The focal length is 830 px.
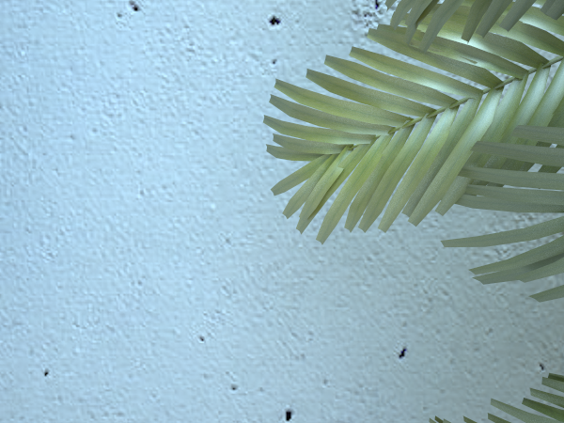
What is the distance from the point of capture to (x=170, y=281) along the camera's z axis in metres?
0.97

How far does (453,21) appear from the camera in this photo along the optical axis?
57cm

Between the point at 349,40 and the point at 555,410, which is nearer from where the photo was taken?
the point at 555,410

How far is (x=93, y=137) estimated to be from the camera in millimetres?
961

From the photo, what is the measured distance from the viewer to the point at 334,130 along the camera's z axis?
0.63 m

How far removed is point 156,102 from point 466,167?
0.48 meters

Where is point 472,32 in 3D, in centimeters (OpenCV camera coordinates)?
(11, -11, 50)

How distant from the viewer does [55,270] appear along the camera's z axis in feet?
3.16

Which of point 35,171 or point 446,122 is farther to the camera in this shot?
point 35,171

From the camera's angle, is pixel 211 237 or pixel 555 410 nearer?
pixel 555 410

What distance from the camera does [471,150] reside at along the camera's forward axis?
57 cm

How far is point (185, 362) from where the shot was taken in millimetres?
979

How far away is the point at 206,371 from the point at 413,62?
0.44 metres

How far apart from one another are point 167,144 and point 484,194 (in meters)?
0.48

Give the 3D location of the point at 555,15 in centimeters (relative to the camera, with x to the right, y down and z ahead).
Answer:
(14, -10, 44)

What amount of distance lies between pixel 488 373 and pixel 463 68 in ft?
1.77

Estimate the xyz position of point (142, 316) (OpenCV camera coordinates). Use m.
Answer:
(-0.16, 0.12, 0.97)

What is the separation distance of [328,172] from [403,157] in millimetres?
64

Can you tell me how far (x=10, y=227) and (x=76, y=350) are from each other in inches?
6.4

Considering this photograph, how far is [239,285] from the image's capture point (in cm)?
98

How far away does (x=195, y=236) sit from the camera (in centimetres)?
98
